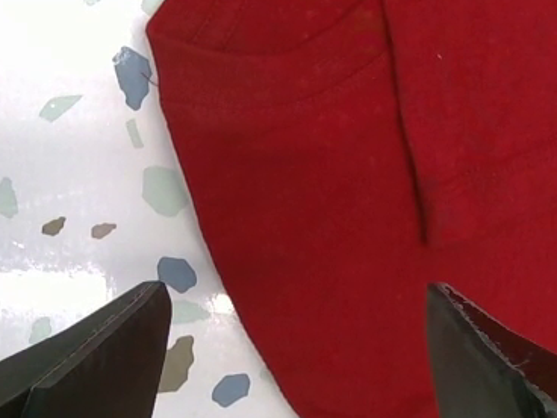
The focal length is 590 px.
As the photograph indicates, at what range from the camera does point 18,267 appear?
21.5 centimetres

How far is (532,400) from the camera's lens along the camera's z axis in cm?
7.6

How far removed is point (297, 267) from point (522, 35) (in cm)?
12.9

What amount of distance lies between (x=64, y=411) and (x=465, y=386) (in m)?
0.07

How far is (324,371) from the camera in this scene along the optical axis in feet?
0.78

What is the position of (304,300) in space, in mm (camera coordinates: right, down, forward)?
(11, 36, 232)

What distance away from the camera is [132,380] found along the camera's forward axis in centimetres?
12.3

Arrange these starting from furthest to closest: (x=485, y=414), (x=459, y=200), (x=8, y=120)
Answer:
(x=459, y=200)
(x=8, y=120)
(x=485, y=414)

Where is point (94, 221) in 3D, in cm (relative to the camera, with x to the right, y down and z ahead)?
(-6.5, 0.4, 21.6)

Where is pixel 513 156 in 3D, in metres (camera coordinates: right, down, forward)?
(0.097, -0.021, 0.235)

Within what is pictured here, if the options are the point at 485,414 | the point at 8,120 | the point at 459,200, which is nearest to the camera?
the point at 485,414

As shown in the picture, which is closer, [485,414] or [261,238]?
[485,414]

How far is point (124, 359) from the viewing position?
117mm

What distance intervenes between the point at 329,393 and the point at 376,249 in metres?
0.06

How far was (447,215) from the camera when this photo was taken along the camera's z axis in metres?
0.23

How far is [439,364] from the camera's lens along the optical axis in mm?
130

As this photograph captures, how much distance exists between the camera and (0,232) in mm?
212

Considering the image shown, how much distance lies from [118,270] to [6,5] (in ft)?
0.32

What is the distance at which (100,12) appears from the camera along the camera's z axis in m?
0.21

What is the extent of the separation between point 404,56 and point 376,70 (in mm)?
12

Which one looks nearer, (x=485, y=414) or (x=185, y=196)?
(x=485, y=414)

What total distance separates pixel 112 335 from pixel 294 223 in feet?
0.40
